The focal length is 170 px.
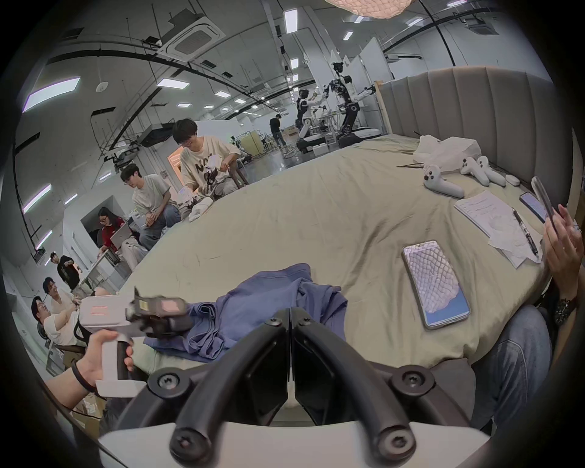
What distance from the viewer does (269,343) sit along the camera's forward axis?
0.068m

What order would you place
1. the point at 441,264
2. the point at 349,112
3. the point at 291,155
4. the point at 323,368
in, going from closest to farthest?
1. the point at 323,368
2. the point at 441,264
3. the point at 349,112
4. the point at 291,155

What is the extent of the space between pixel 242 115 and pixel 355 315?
821.0 cm

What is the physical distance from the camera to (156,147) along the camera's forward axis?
17.993 ft

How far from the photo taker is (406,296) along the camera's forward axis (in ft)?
0.676

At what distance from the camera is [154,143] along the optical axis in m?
4.937

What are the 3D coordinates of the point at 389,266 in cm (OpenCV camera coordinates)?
(16.3, 5.4, 26.0)

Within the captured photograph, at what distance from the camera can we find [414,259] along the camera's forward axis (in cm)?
24.2

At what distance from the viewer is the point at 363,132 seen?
2.188m

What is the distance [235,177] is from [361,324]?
1.476 m

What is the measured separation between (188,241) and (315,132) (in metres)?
4.298

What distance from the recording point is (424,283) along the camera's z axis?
202 millimetres

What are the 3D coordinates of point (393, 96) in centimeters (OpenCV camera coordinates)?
(57.3, -79.0, 66.6)

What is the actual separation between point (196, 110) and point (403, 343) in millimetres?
8738

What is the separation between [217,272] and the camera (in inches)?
17.36

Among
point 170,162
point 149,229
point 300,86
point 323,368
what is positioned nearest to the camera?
point 323,368

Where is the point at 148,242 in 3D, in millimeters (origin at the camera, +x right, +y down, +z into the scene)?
(-1595, 87, 1481)

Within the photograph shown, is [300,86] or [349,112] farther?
[300,86]

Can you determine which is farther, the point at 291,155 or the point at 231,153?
the point at 291,155

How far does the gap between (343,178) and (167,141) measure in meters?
8.415

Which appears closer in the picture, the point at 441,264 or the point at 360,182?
the point at 441,264

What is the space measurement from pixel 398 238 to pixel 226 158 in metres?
1.441

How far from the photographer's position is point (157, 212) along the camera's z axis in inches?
62.88
